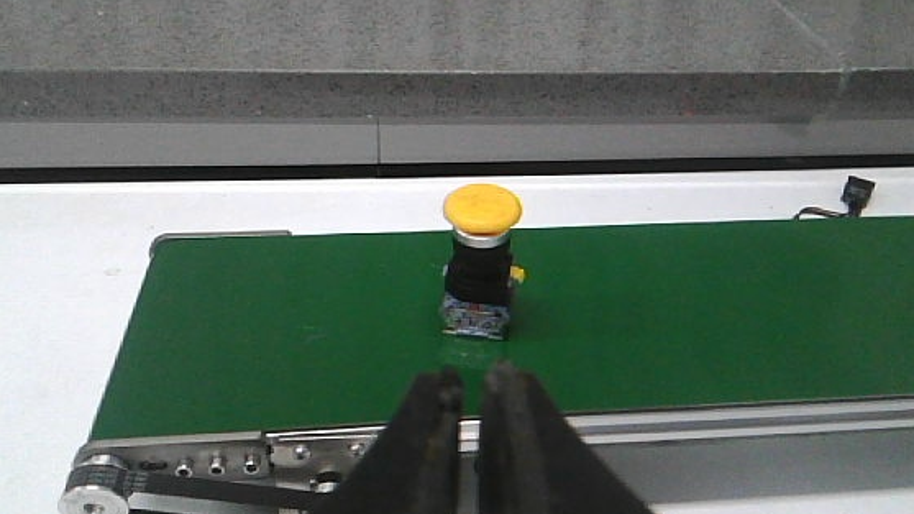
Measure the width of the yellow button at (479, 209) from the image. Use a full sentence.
The true width of the yellow button at (479, 209) is 4 cm.
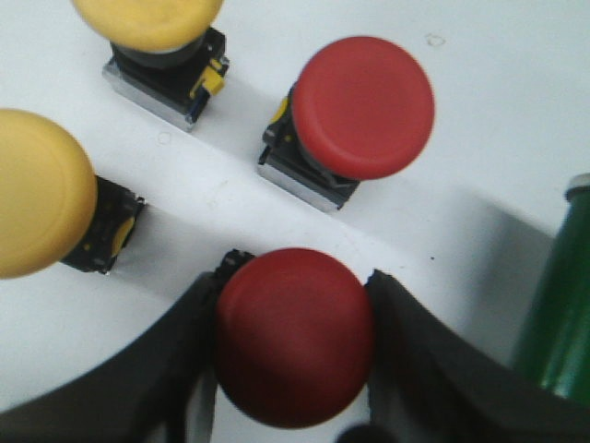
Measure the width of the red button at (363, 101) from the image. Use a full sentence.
The true width of the red button at (363, 101) is 4 cm.
